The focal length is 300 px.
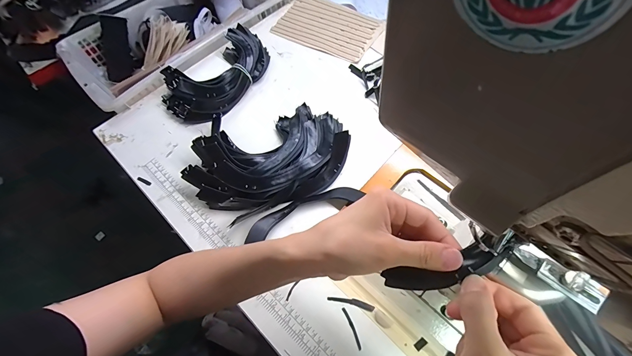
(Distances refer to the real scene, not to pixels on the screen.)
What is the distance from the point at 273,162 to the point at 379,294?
0.224 meters

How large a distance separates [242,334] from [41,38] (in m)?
0.747

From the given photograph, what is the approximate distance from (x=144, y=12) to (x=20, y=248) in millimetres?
1132

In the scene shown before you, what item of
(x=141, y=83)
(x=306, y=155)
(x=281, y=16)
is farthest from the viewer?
(x=281, y=16)

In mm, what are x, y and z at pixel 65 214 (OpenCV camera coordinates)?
(-1059, 152, 1245)

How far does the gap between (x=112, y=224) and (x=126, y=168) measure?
1.035 meters

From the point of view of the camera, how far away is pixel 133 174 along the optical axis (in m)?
0.462

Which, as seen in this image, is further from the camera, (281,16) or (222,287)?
(281,16)

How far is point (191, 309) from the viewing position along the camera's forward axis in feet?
0.996

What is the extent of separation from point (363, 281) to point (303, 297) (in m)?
0.081

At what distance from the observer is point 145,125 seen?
502 mm

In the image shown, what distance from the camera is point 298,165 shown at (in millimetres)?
420

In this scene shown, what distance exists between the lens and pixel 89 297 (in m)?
0.270

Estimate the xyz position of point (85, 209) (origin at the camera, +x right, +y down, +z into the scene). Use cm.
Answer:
(-100.0, 13.7, 128.1)

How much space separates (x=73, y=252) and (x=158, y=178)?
3.811 ft

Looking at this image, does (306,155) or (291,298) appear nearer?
(291,298)

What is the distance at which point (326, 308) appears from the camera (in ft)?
1.219

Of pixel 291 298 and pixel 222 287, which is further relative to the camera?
pixel 291 298

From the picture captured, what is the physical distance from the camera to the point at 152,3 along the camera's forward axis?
69.0 cm

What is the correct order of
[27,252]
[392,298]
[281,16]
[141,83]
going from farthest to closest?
[27,252]
[281,16]
[141,83]
[392,298]

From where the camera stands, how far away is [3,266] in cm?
113.1

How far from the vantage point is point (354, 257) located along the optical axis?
20.9cm

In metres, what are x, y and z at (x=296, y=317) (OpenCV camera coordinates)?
(-0.024, 0.174, 0.369)
